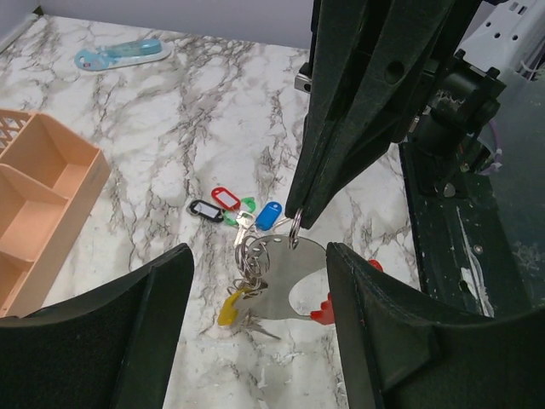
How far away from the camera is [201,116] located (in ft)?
1.764

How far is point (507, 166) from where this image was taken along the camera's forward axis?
52.6cm

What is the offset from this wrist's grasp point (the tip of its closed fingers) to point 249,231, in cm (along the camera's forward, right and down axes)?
(27.0, -2.5, 0.9)

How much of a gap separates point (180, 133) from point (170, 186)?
105 millimetres

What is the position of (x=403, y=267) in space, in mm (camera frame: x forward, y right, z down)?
(410, 157, 71)

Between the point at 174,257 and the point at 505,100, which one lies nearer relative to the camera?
the point at 174,257

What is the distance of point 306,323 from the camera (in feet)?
1.181

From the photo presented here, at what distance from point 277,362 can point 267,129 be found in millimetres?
345

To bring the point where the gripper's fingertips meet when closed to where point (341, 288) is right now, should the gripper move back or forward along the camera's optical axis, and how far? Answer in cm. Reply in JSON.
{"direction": "back", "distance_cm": 3.0}

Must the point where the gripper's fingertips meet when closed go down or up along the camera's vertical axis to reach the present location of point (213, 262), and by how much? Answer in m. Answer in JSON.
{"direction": "down", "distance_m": 0.044}

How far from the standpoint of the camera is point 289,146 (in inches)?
20.24

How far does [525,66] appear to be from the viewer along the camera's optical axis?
0.683 meters

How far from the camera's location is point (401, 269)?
40.7 cm

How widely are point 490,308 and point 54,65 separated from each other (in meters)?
0.767

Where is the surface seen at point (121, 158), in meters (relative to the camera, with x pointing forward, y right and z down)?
(0.473, -0.220, -0.072)

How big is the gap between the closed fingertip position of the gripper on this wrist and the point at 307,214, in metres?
0.032

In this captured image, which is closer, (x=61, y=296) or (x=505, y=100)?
(x=61, y=296)

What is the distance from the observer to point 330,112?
0.500 ft

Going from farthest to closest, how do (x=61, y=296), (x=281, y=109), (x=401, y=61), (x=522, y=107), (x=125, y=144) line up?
1. (x=522, y=107)
2. (x=281, y=109)
3. (x=125, y=144)
4. (x=61, y=296)
5. (x=401, y=61)

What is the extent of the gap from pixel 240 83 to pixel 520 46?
0.409m

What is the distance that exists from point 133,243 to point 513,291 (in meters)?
0.462

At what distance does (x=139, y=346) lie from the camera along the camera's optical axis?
8.8 cm

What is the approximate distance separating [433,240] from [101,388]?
442 millimetres

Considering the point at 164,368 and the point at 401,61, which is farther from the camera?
the point at 401,61

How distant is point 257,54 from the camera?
2.154ft

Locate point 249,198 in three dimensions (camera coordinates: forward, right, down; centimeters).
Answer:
(44.7, -3.4, -1.3)

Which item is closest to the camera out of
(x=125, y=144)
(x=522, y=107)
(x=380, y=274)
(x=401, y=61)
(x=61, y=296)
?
(x=380, y=274)
